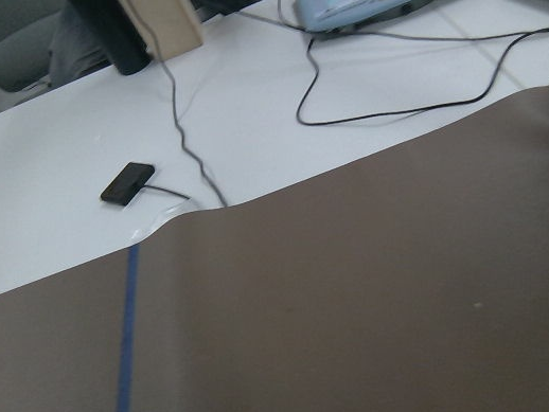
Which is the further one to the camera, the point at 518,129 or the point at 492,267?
the point at 518,129

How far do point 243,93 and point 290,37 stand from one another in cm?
14.6

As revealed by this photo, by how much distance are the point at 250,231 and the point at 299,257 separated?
2.08 inches

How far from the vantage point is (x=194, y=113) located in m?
0.74

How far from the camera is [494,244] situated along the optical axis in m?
0.29

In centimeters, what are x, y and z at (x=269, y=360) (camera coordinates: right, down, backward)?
(-0.3, 9.3, -29.2)

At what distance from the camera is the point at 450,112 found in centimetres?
53.9

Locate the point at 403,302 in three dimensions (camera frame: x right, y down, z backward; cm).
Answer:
(7.6, 5.7, -28.7)

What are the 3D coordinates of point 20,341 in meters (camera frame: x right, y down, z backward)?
(-0.195, 0.105, -0.382)

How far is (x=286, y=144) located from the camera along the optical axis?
0.61 metres

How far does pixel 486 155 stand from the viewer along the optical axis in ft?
1.12

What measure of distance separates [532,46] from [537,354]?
1.484ft

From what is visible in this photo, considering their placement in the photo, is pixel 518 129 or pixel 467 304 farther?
pixel 518 129

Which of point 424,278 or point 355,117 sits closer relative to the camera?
point 424,278

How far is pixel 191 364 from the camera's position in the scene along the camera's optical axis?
310mm

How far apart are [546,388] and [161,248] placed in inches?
11.16

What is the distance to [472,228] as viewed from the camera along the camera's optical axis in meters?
0.30

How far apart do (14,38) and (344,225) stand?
6.110 feet

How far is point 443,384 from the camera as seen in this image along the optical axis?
24.6 centimetres

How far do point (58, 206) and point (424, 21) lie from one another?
0.57 m

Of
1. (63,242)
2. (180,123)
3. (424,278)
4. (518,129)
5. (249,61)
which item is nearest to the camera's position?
(424,278)

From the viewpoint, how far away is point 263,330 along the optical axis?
30.8cm

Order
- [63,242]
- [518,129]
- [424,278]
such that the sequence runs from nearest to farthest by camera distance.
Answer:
[424,278] → [518,129] → [63,242]
